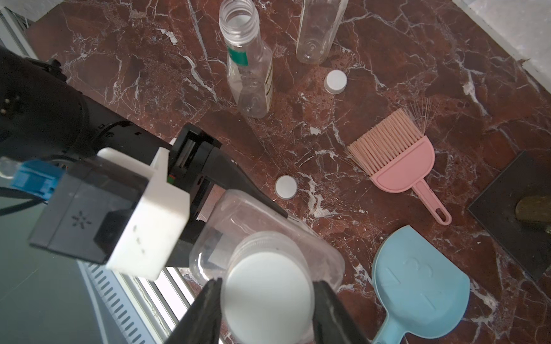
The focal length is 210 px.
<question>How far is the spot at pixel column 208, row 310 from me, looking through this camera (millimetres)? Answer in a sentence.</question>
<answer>The spot at pixel column 208, row 310 sits 74 millimetres from the camera.</answer>
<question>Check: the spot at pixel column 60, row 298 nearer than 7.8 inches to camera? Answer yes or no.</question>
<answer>no</answer>
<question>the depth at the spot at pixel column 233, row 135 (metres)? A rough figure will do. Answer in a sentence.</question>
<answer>Relative to the camera, the spot at pixel column 233, row 135 sits at a depth of 0.40 metres.</answer>
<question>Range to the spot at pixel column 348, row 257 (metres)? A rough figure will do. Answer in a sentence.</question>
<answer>The range from the camera to the spot at pixel column 348, row 257 is 0.38 metres.</answer>
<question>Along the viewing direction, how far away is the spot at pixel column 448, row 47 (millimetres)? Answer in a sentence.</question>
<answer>In this image, the depth of the spot at pixel column 448, row 47 is roughly 421 millimetres.</answer>
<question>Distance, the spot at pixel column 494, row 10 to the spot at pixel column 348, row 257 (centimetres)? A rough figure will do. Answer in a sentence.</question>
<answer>Measured in 3D, the distance from the spot at pixel column 494, row 10 to the spot at pixel column 348, row 257 is 53 centimetres.</answer>
